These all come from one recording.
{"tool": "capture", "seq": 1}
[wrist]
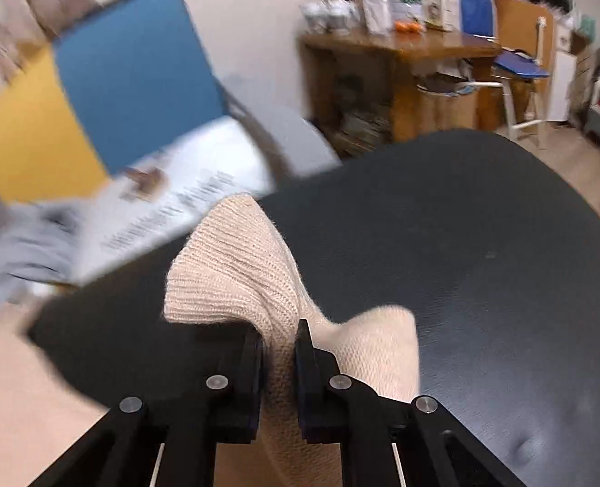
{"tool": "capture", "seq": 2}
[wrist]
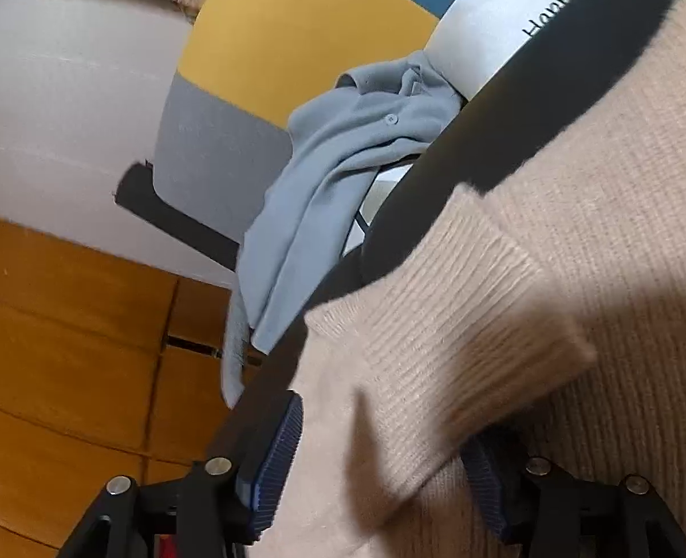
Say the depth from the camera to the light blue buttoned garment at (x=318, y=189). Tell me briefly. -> 548 millimetres, roughly.
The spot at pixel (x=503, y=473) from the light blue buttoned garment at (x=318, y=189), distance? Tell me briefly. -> 521 millimetres or so.
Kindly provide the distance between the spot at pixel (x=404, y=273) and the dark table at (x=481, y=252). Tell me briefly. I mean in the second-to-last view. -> Approximately 73 millimetres.
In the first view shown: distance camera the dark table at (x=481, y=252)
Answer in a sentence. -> It's roughly 198 millimetres from the lens.
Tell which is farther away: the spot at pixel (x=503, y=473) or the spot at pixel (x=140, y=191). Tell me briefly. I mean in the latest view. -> The spot at pixel (x=140, y=191), by depth.
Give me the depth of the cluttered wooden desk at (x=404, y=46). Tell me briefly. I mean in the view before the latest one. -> Maybe 538 millimetres.
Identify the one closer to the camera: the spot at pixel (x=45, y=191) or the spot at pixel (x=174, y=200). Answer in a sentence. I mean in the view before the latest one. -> The spot at pixel (x=174, y=200) is nearer the lens.
